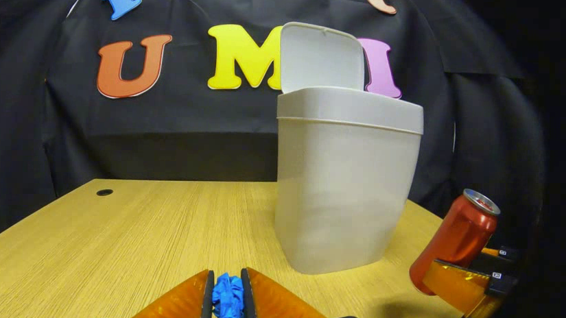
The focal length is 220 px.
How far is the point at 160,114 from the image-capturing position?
59.3 centimetres

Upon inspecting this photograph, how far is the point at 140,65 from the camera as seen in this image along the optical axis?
21.88 inches

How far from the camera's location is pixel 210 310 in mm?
78

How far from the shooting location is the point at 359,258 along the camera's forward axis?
0.299 meters

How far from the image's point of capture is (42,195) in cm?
42.7

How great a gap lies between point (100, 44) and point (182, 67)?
38.1 centimetres

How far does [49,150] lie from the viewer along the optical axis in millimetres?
461

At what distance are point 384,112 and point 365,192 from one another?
0.345 feet

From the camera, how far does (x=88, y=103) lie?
0.512m

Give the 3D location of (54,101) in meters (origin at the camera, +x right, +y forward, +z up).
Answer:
(-0.792, 0.443, 0.291)

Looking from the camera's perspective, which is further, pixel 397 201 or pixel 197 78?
pixel 197 78

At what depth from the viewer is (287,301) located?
9.0cm

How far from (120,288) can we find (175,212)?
0.269 metres

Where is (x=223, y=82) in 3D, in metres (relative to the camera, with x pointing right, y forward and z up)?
(-0.166, 0.620, 0.271)

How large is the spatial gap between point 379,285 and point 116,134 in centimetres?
81.8

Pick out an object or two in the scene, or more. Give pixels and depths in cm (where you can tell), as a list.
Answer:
- wooden desk (80, 239): 25.1 cm
- white bin (344, 188): 24.0 cm
- red can (453, 239)
- blue crumpled paper (228, 299): 9.5 cm

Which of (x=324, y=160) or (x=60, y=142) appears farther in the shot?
(x=60, y=142)

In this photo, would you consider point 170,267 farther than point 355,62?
No
